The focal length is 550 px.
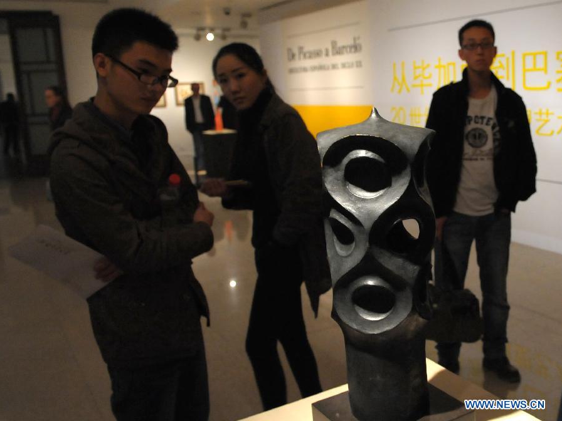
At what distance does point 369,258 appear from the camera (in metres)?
1.13

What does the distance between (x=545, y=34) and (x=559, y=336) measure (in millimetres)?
2401

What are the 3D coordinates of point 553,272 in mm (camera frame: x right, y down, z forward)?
(1980, 453, 3982)

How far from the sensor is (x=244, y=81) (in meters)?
1.92

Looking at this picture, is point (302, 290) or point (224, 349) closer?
point (224, 349)

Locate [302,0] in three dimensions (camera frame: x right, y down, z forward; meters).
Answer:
(0.30, -2.99, 7.78)

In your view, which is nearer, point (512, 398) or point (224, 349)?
point (512, 398)

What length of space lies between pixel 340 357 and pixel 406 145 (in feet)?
6.83

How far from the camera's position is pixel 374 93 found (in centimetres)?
641

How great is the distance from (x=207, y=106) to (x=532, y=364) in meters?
6.70

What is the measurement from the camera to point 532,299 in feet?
11.5

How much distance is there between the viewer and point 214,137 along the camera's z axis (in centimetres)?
791

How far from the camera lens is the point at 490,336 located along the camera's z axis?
102 inches

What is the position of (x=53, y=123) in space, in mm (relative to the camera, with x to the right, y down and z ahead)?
(-2729, -1047, 6563)

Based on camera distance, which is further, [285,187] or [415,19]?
[415,19]

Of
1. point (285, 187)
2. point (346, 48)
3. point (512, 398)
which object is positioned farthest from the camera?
point (346, 48)

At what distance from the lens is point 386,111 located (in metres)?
6.12

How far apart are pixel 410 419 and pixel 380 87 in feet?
18.0

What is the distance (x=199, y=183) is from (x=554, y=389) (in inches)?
246

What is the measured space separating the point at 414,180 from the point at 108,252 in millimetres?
739

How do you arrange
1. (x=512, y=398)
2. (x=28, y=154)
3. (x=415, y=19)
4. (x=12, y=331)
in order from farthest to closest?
(x=28, y=154) → (x=415, y=19) → (x=12, y=331) → (x=512, y=398)

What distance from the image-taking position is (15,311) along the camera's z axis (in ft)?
12.6

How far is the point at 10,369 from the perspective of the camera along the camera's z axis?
3.03 m
